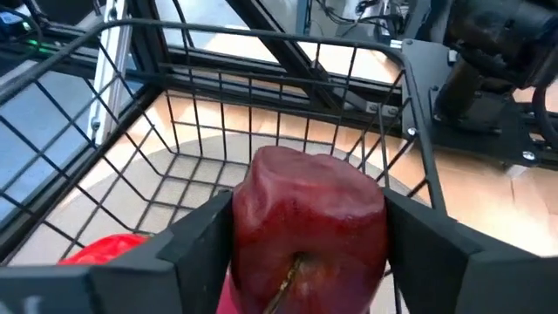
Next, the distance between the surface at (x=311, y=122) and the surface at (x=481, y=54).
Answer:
6.6 inches.
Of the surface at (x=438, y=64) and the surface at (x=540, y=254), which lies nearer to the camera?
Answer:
The surface at (x=540, y=254).
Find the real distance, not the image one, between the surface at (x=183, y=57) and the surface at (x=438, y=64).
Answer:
13.0 inches.
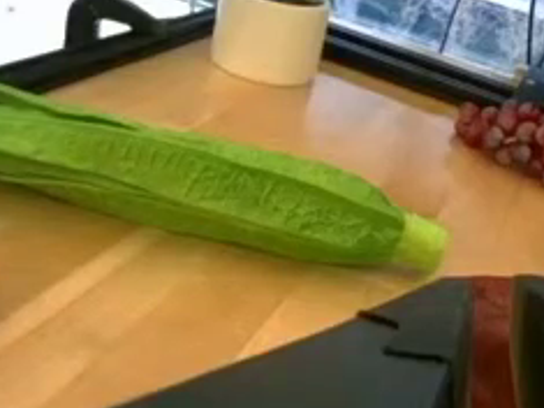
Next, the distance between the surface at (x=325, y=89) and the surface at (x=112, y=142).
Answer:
12.1 inches.
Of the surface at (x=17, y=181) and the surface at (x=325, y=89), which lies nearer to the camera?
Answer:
The surface at (x=17, y=181).
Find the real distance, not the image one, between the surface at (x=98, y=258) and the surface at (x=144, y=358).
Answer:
3.0 inches.
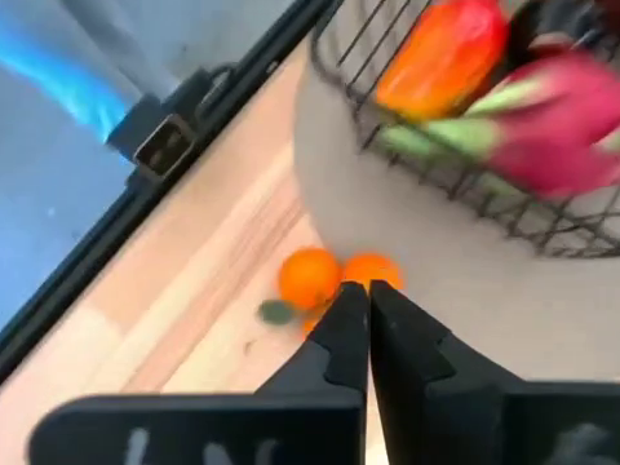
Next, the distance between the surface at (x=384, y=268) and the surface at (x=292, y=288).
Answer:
2.4 inches.
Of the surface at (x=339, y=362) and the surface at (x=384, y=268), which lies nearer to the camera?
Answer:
The surface at (x=339, y=362).
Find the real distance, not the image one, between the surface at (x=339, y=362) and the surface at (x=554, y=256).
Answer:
11.6 inches.
